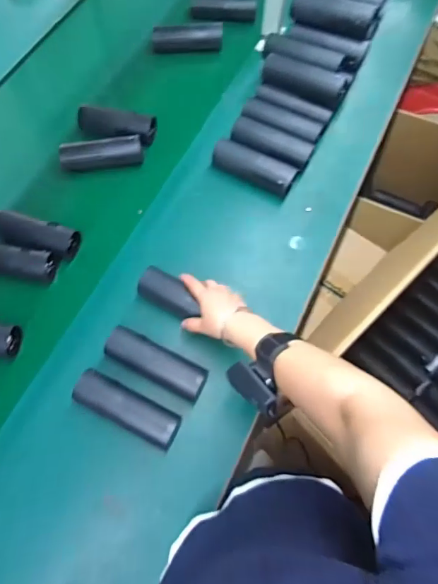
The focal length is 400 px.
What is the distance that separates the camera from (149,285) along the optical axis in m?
0.67

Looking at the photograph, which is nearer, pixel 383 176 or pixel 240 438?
pixel 240 438

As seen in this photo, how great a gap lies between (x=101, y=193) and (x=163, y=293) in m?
0.31

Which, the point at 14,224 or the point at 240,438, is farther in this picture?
the point at 14,224

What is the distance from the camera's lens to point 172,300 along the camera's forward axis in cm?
66.8

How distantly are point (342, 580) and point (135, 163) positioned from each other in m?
0.77

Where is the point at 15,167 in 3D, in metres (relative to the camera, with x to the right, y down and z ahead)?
(-0.619, -0.378, 1.156)

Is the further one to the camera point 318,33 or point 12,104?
point 12,104

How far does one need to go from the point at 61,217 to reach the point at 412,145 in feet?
4.09

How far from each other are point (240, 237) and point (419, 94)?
97.2 centimetres

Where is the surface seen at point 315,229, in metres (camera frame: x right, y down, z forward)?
(0.177, -0.119, 0.764)

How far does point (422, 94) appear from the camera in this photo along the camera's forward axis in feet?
4.31

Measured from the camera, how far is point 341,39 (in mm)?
818

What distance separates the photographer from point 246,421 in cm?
63.3

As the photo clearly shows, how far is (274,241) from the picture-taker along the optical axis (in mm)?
778

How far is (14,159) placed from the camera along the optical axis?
1.15 meters

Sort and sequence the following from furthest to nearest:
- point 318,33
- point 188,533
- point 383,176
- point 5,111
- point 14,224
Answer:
point 383,176
point 5,111
point 318,33
point 14,224
point 188,533

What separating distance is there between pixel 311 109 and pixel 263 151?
4.95 inches

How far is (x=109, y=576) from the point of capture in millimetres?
578

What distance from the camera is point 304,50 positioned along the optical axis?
782mm

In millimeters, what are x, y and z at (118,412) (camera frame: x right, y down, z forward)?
(-152, 177, 607)

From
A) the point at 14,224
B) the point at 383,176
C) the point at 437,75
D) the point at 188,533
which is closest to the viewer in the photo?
the point at 188,533

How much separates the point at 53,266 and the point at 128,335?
211mm
